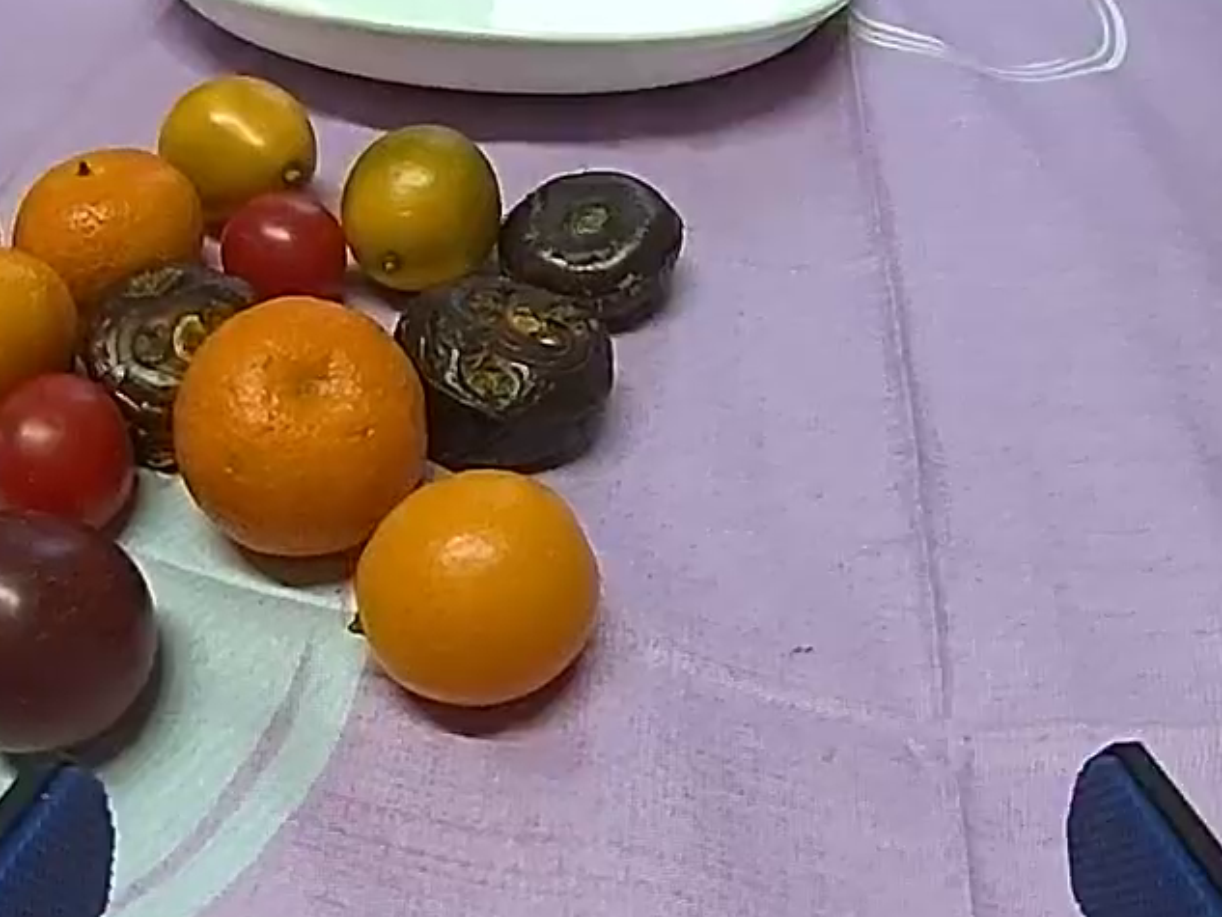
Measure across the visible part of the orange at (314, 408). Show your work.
Physical size ≈ 4.4 cm
Edges: (207, 516), (387, 336)
Size in the image = √((387 − 207)² + (516 − 336)²) = 255 px
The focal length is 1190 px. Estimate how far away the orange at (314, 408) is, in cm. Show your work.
Distance = focal length × physical size ÷ size in the image = 1190 × 4.4 ÷ 255 = 20.5 cm
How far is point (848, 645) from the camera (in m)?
0.21
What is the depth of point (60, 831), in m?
0.10
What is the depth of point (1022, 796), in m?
0.19
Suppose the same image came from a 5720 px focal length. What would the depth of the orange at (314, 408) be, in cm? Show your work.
Distance = focal length × physical size ÷ size in the image = 5720 × 4.4 ÷ 255 = 98.7 cm
